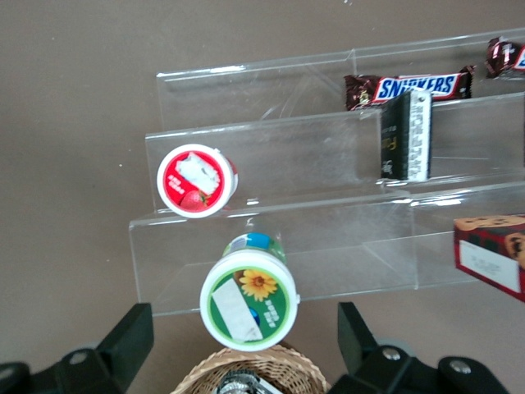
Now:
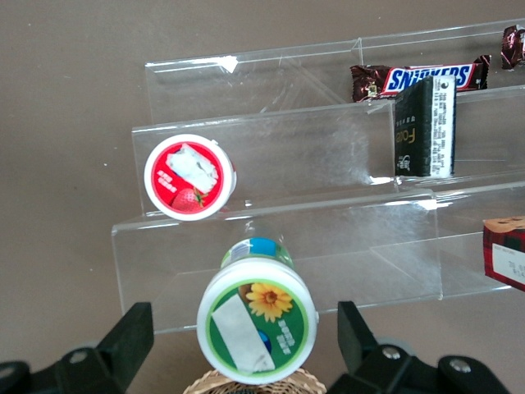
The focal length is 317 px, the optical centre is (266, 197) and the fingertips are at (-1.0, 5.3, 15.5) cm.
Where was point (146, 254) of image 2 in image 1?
[158, 247]
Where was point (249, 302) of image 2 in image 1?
[242, 285]
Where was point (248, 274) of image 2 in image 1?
[241, 262]
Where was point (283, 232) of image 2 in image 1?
[278, 229]
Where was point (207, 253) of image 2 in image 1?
[211, 245]
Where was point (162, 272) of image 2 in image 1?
[171, 262]
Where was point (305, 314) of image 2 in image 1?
[287, 295]
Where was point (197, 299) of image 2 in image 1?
[201, 284]
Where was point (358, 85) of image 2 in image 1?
[351, 93]
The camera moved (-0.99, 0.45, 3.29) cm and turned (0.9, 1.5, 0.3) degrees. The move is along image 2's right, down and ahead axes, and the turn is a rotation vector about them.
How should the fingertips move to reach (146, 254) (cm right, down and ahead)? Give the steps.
Match in image 1: (158, 247)
Lens distortion: small
Corrected for the turn = (158, 247) rotated by (-0.9, -1.5, -0.3) degrees = (149, 253)
Shift in x = 149 - 146 = 3 px, too small to triangulate
Depth by eye ≈ 22.0 cm
Right of the camera = (x - centre x) · depth / focal length = (146 - 266) · 22.0 / 317 = -8.3 cm
Down from the camera = (y - centre y) · depth / focal length = (254 - 197) · 22.0 / 317 = 4.0 cm
Offset = (right, down, depth) - fingertips = (-8.3, 4.0, 22.0) - (-1.0, 5.3, 15.5) = (-7.3, -1.3, 6.5) cm
Is that point where the fingertips would close? no
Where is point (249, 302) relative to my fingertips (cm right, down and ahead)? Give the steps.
Match in image 1: (242, 285)
Lens distortion: small
Corrected for the turn = (242, 285) rotated by (-0.9, -1.5, -0.3) degrees = (234, 291)
Shift in x = 234 - 249 = -15 px
Pixels from centre = 234 - 266 = -32 px
Depth = (focal length · move right - pixels from centre · move ahead) / shift = (317 · (-0.99) - (-32) · 3.29) / (-15) = (-313.83 - (-105.28)) / (-15) = -208.55 / (-15) = 13.9 cm
Right of the camera = (x - centre x) · depth / focal length = (249 - 266) · 13.9 / 317 = -0.7 cm
Down from the camera = (y - centre y) · depth / focal length = (302 - 197) · 13.9 / 317 = 4.6 cm
Offset = (right, down, depth) - fingertips = (-0.7, 4.6, 13.9) - (-1.0, 5.3, 15.5) = (0.3, -0.7, -1.6) cm
Is that point where the fingertips would close? yes
